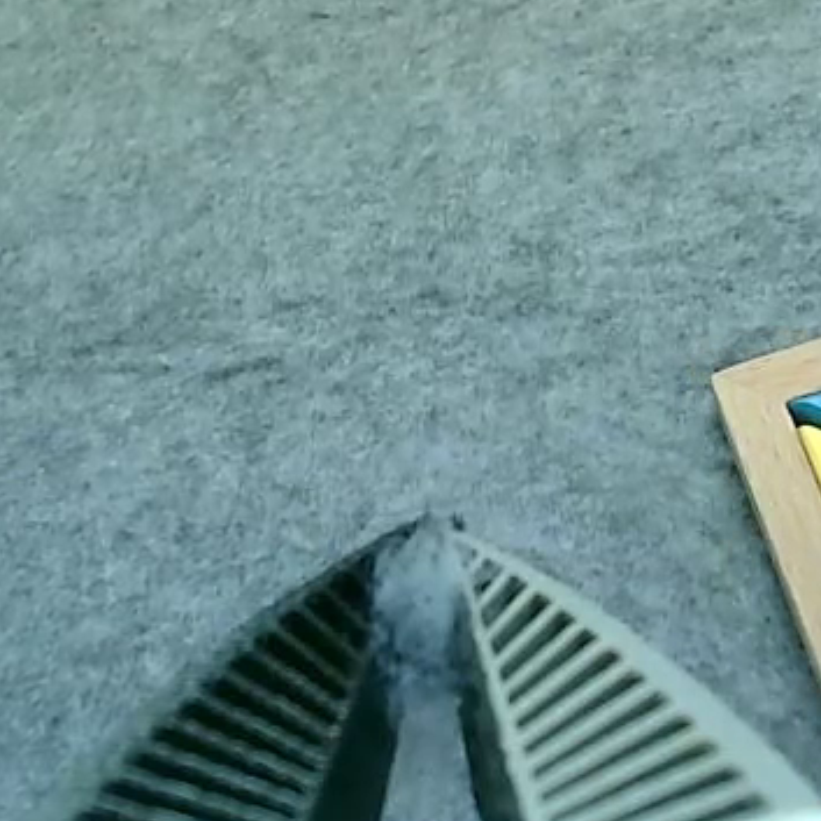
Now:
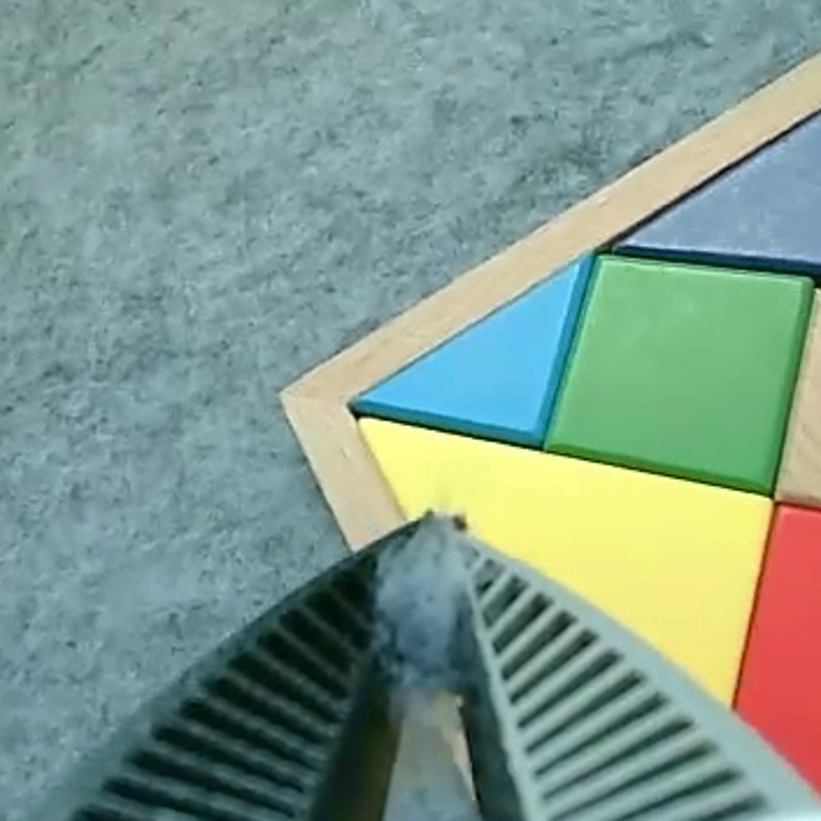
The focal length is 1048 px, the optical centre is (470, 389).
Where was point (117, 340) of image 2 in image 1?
[499, 281]
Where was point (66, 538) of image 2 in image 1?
[415, 454]
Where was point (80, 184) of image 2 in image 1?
[487, 123]
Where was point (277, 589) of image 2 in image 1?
[620, 563]
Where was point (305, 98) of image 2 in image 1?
[735, 93]
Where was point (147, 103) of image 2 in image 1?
[570, 61]
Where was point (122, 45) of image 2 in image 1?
out of view
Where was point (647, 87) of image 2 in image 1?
out of view
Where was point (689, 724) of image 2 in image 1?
on the gripper
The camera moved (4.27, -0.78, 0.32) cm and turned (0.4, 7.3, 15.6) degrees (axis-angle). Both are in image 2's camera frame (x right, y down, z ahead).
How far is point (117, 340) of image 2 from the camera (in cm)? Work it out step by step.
In image 1: (499, 281)
Lens distortion: small
Without the rotation = (499, 281) rotated by (-0.4, -7.3, -15.6) degrees = (337, 302)
Disparity in x = 337 − 117 = 220 px
Pixels from centre = 337 − 470 = -133 px
Depth = (focal length × move right − pixels from centre × move ahead) / disparity = (1048 × 4.27 − (-133) × 0.32) / 220 = (4474.96 − (-42.56)) / 220 = 4517.52 / 220 = 20.5 cm
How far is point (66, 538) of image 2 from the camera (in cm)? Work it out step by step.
In image 1: (415, 454)
Lens distortion: small
Without the rotation = (415, 454) rotated by (-0.4, -7.3, -15.6) degrees = (302, 493)
Disparity in x = 302 − 66 = 236 px
Pixels from centre = 302 − 470 = -168 px
Depth = (focal length × move right − pixels from centre × move ahead) / disparity = (1048 × 4.27 − (-168) × 0.32) / 236 = (4474.96 − (-53.76)) / 236 = 4528.72 / 236 = 19.2 cm
